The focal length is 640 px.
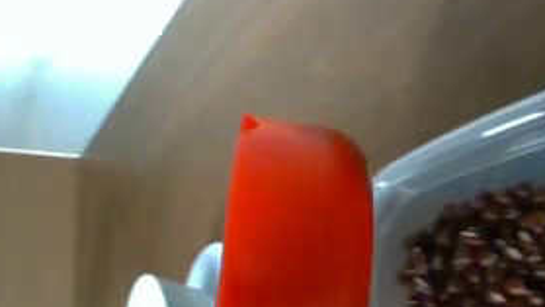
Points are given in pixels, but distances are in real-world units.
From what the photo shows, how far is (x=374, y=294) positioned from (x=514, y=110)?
0.087 m

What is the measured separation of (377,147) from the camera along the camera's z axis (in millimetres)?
352

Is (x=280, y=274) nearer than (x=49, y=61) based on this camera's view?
Yes

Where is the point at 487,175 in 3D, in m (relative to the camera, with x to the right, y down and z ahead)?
(0.064, 0.007, 0.197)

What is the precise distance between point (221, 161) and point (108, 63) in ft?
1.216

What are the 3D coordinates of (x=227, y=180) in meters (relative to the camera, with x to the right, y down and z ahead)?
(-0.039, 0.024, 0.539)

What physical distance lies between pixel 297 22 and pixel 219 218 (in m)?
0.182

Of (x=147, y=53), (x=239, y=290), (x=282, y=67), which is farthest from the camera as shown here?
(x=147, y=53)

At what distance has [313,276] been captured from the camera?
0.404ft

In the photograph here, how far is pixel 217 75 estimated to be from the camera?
1.925ft

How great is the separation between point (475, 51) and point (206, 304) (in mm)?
221

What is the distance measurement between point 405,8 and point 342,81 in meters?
0.063

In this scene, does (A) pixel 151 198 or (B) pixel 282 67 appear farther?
(A) pixel 151 198

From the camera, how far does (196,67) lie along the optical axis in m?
0.648

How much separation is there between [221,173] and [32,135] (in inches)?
26.07

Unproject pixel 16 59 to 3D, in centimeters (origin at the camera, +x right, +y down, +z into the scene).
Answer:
(-34.0, -12.4, 82.5)

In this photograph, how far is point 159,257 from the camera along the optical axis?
0.692 metres

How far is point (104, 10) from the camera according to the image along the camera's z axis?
72.2 cm

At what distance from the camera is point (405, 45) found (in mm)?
340

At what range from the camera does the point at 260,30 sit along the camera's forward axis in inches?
20.07

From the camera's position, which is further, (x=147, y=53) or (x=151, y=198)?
(x=147, y=53)

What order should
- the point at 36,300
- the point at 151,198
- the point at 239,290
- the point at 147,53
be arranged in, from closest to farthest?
the point at 239,290 < the point at 151,198 < the point at 147,53 < the point at 36,300

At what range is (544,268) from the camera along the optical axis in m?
0.186
